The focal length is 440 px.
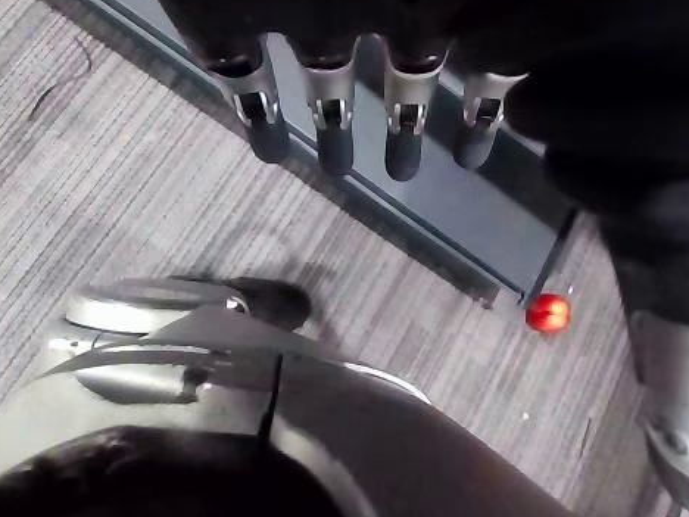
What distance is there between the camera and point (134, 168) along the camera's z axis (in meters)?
0.563

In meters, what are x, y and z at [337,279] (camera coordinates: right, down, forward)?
(-0.007, 0.028, 0.605)

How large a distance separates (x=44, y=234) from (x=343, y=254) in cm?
34.3

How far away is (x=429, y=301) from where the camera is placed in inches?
24.77

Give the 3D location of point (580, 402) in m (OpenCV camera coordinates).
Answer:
(0.374, 0.228, 0.665)

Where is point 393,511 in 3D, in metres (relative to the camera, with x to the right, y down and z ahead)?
(0.010, 0.049, 0.084)

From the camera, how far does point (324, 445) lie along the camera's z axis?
0.325 ft

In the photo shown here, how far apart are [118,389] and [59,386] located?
21 millimetres

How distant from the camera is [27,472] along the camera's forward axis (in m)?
0.098

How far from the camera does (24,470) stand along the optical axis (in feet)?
0.325

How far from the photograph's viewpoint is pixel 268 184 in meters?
0.595

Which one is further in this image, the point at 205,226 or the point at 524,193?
the point at 205,226

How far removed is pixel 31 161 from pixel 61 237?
0.298 feet

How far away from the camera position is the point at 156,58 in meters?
0.580

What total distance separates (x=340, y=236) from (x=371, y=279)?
0.072 m

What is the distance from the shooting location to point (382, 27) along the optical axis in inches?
3.35

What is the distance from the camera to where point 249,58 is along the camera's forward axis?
0.370ft

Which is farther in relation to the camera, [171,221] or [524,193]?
[171,221]

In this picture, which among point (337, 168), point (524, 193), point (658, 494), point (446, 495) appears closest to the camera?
point (446, 495)

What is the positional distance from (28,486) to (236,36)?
3.93 inches

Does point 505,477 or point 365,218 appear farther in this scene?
point 365,218

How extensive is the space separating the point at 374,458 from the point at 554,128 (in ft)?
0.246

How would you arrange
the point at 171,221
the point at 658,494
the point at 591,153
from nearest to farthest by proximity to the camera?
the point at 591,153 < the point at 171,221 < the point at 658,494
